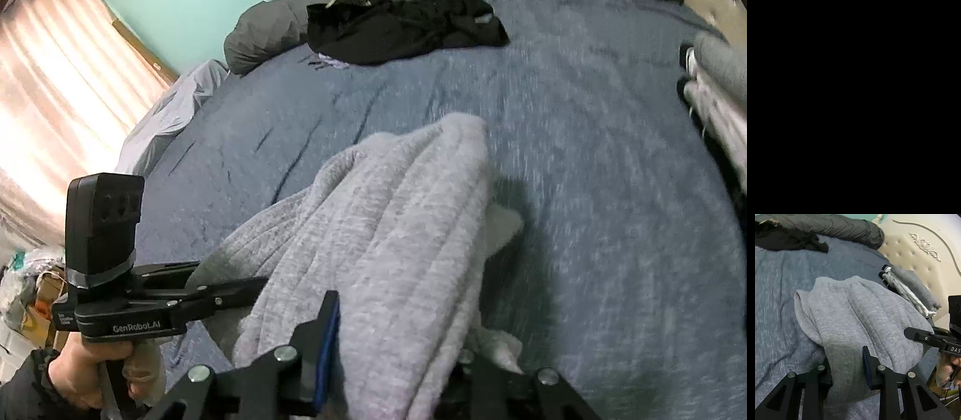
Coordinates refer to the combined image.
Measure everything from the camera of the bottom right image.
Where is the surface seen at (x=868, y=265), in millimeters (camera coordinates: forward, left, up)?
(598, -72, 336)

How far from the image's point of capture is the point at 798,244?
348 mm

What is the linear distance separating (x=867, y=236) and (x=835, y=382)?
107.7cm

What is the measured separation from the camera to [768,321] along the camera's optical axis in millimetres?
165

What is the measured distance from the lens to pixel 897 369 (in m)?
0.118

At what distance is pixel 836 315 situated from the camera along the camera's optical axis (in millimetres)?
148

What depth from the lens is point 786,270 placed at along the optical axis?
258 millimetres

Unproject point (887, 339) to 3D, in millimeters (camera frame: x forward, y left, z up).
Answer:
(133, -41, -31)

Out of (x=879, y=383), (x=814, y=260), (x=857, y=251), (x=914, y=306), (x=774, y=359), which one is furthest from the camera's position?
(x=857, y=251)

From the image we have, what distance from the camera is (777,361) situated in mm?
142

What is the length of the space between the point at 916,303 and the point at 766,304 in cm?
55.9

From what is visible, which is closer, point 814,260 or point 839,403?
point 839,403

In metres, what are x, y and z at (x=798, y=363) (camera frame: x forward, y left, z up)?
(0.167, 0.124, -0.097)

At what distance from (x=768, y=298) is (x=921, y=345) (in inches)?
14.46

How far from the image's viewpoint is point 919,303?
394 millimetres

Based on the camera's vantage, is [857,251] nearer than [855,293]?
No

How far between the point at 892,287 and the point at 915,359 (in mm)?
473

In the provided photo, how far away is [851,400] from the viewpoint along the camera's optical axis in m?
0.072

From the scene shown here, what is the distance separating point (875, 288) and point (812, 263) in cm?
32.1

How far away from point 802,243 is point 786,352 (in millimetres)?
520

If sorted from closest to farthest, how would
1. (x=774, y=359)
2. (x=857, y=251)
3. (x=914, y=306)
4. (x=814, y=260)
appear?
(x=774, y=359)
(x=814, y=260)
(x=914, y=306)
(x=857, y=251)

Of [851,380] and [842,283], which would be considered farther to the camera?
[842,283]

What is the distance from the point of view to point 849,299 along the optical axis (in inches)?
6.84
